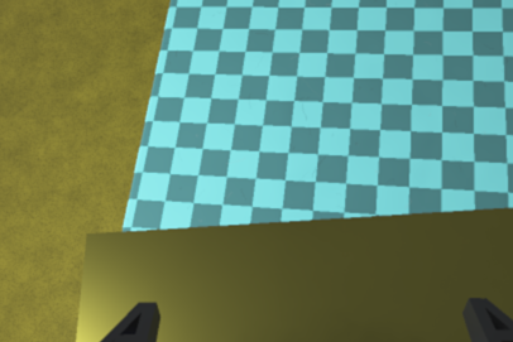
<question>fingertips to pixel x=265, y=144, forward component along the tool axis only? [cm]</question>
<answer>14.9 cm from the fingertips.</answer>
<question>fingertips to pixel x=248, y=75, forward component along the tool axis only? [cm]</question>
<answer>19.1 cm from the fingertips.</answer>
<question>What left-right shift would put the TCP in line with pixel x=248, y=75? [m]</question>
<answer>For pixel x=248, y=75: 0.025 m left.</answer>
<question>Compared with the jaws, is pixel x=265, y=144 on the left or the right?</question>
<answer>The answer is left.</answer>
